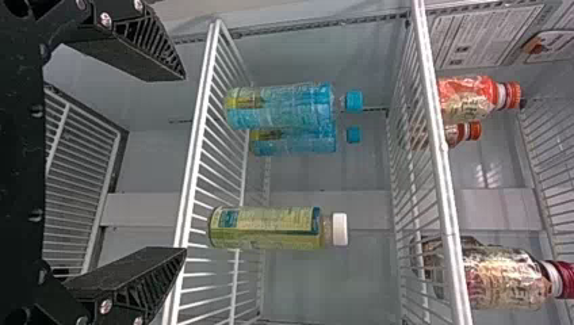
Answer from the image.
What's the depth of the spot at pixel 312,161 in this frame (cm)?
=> 71.1 cm
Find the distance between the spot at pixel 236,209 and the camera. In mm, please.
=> 400 mm
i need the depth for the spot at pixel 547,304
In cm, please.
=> 54.2 cm
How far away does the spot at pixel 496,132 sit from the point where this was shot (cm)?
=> 65.6 cm
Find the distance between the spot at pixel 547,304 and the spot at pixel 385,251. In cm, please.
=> 29.7 cm
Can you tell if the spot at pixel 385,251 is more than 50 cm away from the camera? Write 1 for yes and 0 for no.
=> 1
